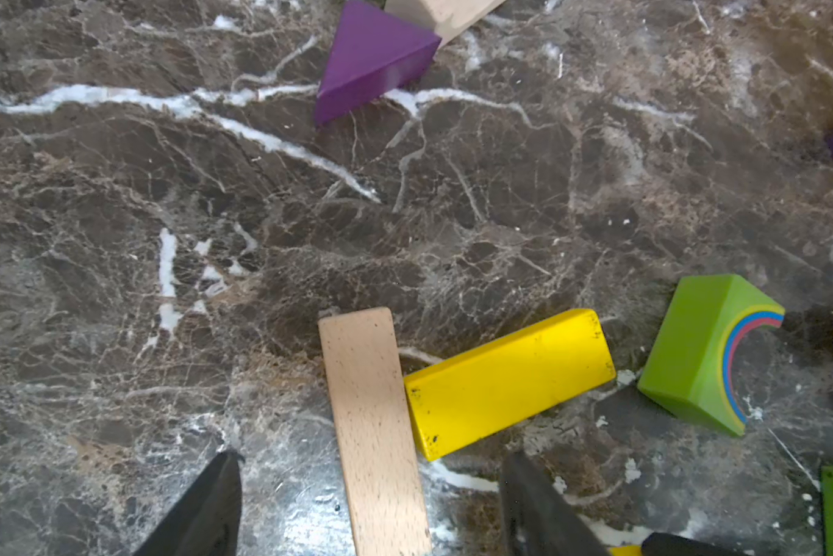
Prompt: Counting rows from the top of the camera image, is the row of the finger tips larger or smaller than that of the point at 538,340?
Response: Larger.

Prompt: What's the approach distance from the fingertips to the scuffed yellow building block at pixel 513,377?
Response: 0.065 m.

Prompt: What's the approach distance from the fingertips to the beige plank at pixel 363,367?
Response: 0.060 m.

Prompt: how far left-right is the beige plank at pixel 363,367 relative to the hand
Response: Left by 0.002 m.

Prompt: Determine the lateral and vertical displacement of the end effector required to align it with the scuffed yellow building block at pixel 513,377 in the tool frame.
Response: Right by 0.060 m and down by 0.035 m.

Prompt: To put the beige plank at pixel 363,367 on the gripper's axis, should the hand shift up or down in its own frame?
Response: Down.

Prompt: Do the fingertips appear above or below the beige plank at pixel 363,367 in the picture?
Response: Below.

